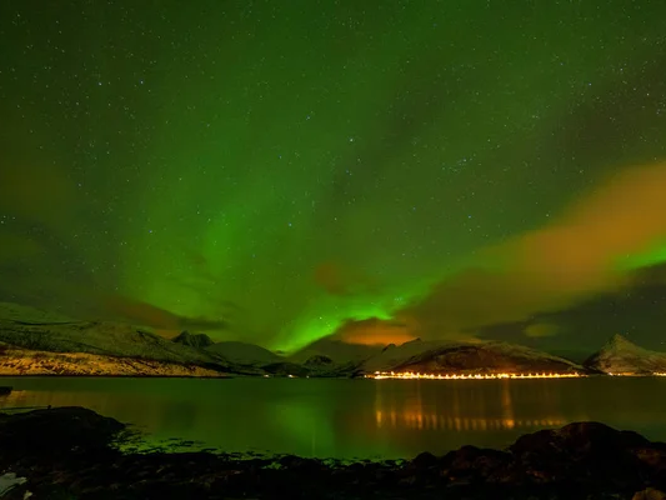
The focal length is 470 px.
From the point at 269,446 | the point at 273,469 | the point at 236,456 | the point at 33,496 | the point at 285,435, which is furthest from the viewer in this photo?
the point at 285,435

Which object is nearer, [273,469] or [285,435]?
[273,469]

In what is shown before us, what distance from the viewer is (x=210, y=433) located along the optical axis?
174ft

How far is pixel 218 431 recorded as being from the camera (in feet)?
179

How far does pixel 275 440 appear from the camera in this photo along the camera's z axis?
49.4 metres

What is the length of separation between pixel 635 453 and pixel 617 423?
152 ft

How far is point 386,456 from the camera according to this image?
1573 inches

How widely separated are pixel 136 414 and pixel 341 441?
36.7 meters

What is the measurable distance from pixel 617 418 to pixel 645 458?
55.5m

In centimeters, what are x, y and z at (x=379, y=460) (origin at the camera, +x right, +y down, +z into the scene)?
(370, 1667, 3779)

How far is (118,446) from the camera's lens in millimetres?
39571

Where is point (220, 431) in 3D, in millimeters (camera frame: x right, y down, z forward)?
(-12860, 20632, 54741)

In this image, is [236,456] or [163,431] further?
[163,431]

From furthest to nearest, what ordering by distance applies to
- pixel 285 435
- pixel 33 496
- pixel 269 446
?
pixel 285 435 → pixel 269 446 → pixel 33 496

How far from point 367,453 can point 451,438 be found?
15.7m

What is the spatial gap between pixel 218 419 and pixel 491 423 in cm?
3991

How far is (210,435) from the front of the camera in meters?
50.9

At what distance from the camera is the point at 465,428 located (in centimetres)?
6293

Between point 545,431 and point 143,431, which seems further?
point 143,431

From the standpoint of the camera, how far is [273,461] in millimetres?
35164

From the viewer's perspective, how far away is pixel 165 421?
61.7 metres

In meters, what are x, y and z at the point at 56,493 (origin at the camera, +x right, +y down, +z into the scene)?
(-13.32, 11.65, 23.30)

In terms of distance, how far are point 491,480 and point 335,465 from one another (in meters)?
12.9
